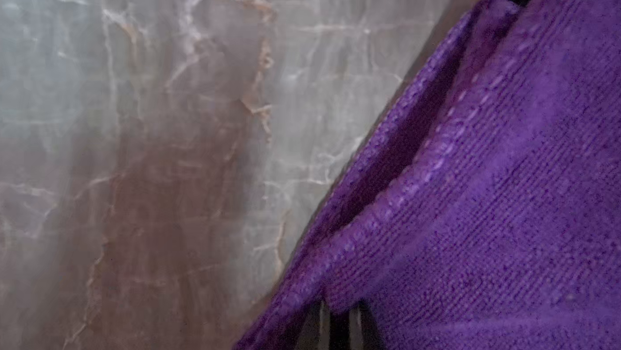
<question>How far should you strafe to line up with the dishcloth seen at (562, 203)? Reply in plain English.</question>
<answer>Estimate: 61 mm right.</answer>
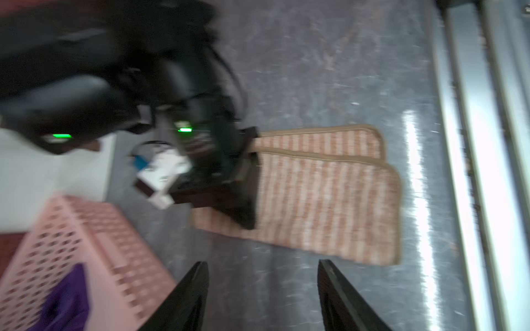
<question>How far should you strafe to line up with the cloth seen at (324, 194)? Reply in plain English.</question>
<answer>Estimate: 71 mm right.</answer>
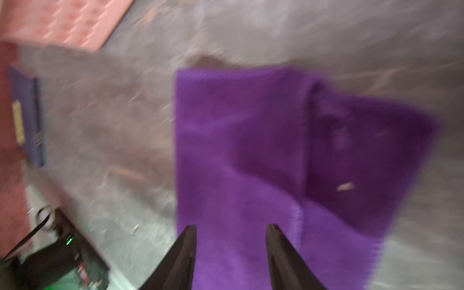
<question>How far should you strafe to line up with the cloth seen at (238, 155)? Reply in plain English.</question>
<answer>Estimate: 7 mm right.</answer>
